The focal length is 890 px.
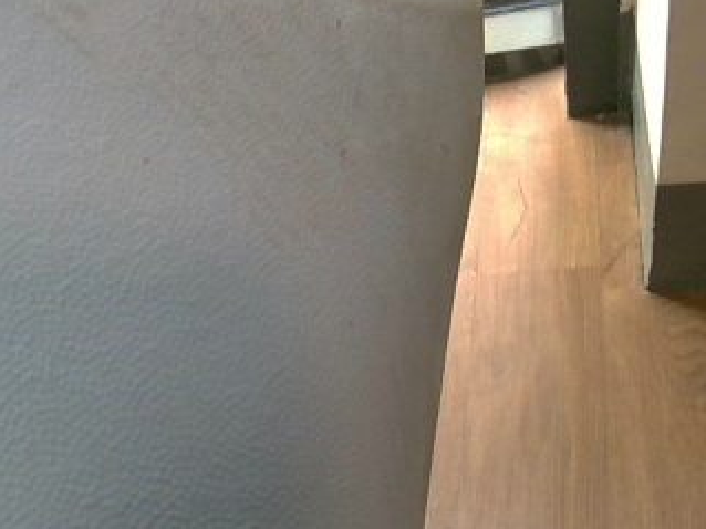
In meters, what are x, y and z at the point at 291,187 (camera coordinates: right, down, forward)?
(-0.005, -0.006, 0.070)

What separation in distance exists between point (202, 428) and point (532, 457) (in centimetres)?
66.9

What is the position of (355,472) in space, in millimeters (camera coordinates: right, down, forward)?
(0, 16, 68)

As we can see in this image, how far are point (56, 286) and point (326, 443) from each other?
23 millimetres

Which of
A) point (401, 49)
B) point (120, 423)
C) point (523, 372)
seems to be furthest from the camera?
point (523, 372)

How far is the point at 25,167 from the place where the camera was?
0.208ft

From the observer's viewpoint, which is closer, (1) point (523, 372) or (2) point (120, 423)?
(2) point (120, 423)

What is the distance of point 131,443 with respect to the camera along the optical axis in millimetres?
60

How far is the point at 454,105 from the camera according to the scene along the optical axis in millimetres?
88

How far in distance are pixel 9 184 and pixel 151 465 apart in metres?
0.02

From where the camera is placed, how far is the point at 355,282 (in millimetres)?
72

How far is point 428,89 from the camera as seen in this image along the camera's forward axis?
0.09 meters

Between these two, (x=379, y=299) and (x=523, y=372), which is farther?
(x=523, y=372)

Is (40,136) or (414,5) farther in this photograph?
(414,5)

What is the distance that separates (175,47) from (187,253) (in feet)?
0.06

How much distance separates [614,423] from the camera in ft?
2.31

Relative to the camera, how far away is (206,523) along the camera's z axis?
0.198ft

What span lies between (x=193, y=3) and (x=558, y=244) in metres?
0.82

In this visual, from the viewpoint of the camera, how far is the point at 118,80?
68 millimetres

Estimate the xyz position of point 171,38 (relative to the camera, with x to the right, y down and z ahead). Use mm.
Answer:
(-14, -17, 70)

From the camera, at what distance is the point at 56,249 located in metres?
0.06

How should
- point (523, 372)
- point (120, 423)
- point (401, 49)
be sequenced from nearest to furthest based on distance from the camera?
point (120, 423) → point (401, 49) → point (523, 372)
